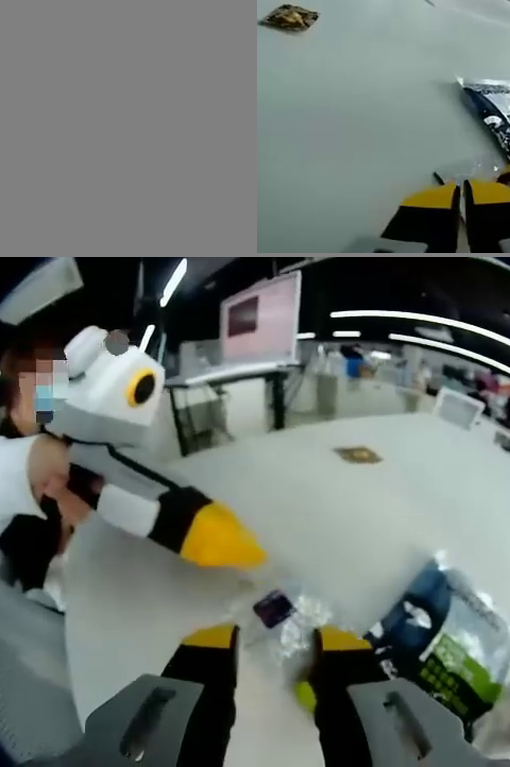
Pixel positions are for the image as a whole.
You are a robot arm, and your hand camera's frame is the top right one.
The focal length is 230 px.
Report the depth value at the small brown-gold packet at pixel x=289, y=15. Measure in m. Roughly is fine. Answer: Approx. 0.24 metres
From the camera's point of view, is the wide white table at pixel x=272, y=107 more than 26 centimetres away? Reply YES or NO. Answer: NO
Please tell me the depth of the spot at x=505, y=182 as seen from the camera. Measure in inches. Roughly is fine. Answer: Approx. 6 inches
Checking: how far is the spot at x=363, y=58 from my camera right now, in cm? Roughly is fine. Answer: Approx. 23 centimetres
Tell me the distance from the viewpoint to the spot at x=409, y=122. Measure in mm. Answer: Approx. 185 millimetres
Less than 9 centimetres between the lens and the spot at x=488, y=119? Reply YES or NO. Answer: NO
